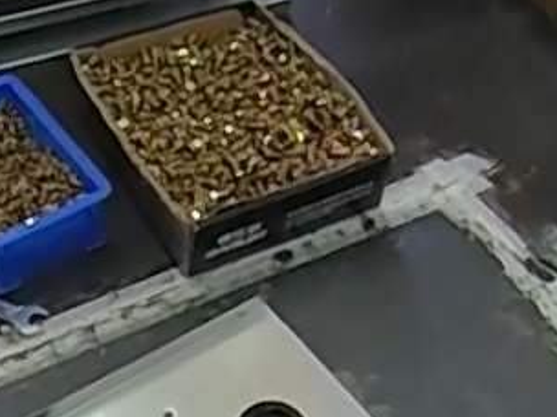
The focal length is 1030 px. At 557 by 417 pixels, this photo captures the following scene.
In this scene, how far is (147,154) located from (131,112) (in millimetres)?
42

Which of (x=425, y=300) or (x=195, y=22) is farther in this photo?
(x=195, y=22)

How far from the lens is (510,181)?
0.809 m

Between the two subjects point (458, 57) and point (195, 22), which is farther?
point (458, 57)

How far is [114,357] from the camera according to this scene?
2.152 feet

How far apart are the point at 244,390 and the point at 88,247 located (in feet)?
0.561

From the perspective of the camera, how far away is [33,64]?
85.4 centimetres

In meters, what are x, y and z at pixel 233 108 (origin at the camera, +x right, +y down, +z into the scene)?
(-0.035, -0.077, 0.794)

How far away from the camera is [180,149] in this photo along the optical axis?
76.4 centimetres

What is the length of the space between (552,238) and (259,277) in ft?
0.725

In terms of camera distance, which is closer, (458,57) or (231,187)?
(231,187)

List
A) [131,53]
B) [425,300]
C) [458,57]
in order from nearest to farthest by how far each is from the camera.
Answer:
1. [425,300]
2. [131,53]
3. [458,57]

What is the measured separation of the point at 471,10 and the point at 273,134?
0.291 m

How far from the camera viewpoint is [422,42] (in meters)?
0.935

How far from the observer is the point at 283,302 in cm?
69.0

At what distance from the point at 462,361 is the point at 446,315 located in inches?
1.44

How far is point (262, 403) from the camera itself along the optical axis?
2.026 ft

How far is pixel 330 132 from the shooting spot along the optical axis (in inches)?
30.43

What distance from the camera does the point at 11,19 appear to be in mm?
830

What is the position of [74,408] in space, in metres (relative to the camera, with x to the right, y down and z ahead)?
(-0.121, 0.119, 0.605)

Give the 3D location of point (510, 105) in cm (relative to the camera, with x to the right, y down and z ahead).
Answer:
(19.7, -8.8, 88.8)

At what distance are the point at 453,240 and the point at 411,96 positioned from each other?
172 millimetres

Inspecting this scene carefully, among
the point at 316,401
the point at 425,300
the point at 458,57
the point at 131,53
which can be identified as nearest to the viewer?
the point at 316,401
